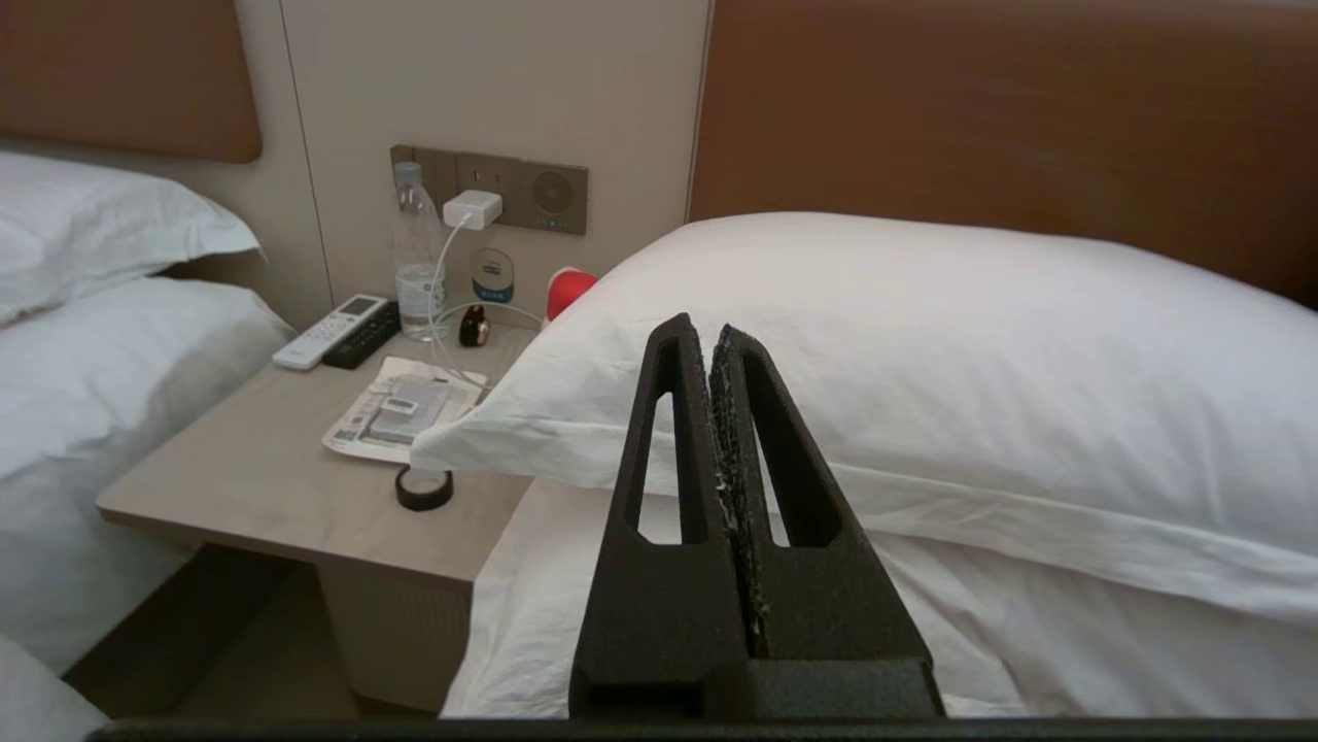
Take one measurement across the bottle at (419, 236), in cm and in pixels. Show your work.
Physical span ≈ 23.8 cm
Endpoints: (416, 340), (421, 172)
Apparent span = √((421 - 416)² + (340 - 172)²) = 168 px
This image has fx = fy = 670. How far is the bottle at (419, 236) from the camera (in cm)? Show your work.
Depth = focal length × physical span / apparent span = 670 × 23.8 / 168 = 94.9 cm
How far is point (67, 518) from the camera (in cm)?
66.7
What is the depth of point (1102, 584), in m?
0.490
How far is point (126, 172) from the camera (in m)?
0.926
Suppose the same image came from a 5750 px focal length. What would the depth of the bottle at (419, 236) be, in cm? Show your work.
Depth = focal length × physical span / apparent span = 5750 × 23.8 / 168 = 814.6 cm
